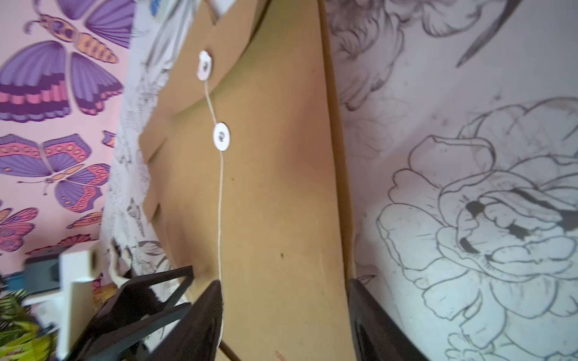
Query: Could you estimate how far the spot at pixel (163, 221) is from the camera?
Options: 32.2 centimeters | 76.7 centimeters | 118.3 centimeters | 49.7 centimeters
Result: 32.2 centimeters
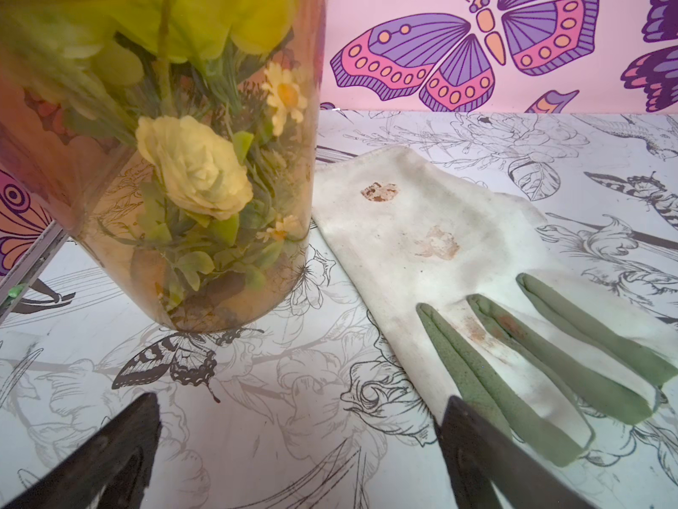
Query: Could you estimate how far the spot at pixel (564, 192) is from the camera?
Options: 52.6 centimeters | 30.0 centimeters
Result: 30.0 centimeters
